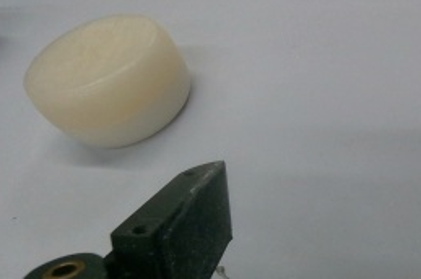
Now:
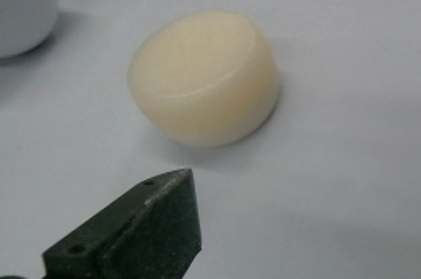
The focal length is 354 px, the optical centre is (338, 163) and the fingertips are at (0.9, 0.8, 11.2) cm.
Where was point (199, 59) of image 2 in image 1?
[97, 56]
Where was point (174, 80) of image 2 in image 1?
[70, 77]
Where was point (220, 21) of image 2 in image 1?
[121, 23]
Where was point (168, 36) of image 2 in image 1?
[69, 40]
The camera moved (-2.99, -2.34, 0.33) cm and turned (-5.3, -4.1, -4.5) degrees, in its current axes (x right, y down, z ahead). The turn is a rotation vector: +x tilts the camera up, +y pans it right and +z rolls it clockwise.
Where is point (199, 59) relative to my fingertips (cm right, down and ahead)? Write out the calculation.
Match in image 1: (97, 56)
Lens distortion: small
Without the rotation = (97, 56) rotated by (5.3, 4.1, 4.5) degrees = (135, 7)
Disparity in x = 135 − 199 = -64 px
Pixels from centre = 135 − 338 = -203 px
Depth = (focal length × move right − pixels from centre × move ahead) ÷ disparity = (354 × (-2.99) − (-203) × 0.33) ÷ (-64) = (-1058.46 − (-66.99)) ÷ (-64) = -991.47 ÷ (-64) = 15.5 cm
Right of the camera = (x − centre x) × depth ÷ focal length = (199 − 338) × 15.5 ÷ 354 = -6.1 cm
Down from the camera = (y − centre y) × depth ÷ focal length = (59 − 163) × 15.5 ÷ 354 = -4.6 cm
Offset = (right, down, depth) − fingertips = (-6.1, -4.6, 15.5) − (0.9, 0.8, 11.2) = (-7.0, -5.4, 4.3) cm
Is that point where the fingertips would close? no
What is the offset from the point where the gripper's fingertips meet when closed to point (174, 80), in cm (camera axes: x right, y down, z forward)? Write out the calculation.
Match in image 1: (70, 77)
Lens distortion: small
Without the rotation = (70, 77) rotated by (5.3, 4.1, 4.5) degrees = (109, 27)
Disparity in x = 109 − 174 = -65 px
Pixels from centre = 109 − 338 = -229 px
Depth = (focal length × move right − pixels from centre × move ahead) ÷ disparity = (354 × (-2.99) − (-229) × 0.33) ÷ (-65) = (-1058.46 − (-75.57)) ÷ (-65) = -982.89 ÷ (-65) = 15.1 cm
Right of the camera = (x − centre x) × depth ÷ focal length = (174 − 338) × 15.1 ÷ 354 = -7.0 cm
Down from the camera = (y − centre y) × depth ÷ focal length = (80 − 163) × 15.1 ÷ 354 = -3.5 cm
Offset = (right, down, depth) − fingertips = (-7.0, -3.5, 15.1) − (0.9, 0.8, 11.2) = (-7.9, -4.3, 3.9) cm
Is that point where the fingertips would close? no
